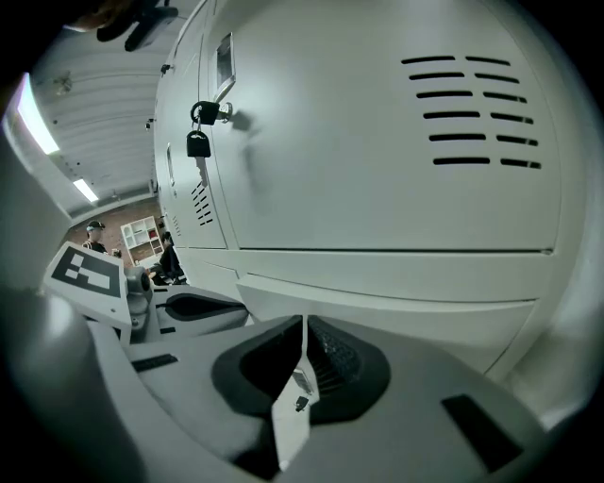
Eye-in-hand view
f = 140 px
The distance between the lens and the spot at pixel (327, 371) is 7.2cm.
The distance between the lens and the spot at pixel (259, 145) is 9.2cm.
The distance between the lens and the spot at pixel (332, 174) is 7.4cm.
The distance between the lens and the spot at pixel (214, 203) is 15.6cm.
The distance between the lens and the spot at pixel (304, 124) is 7.0cm.
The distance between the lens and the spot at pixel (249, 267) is 15.7cm.
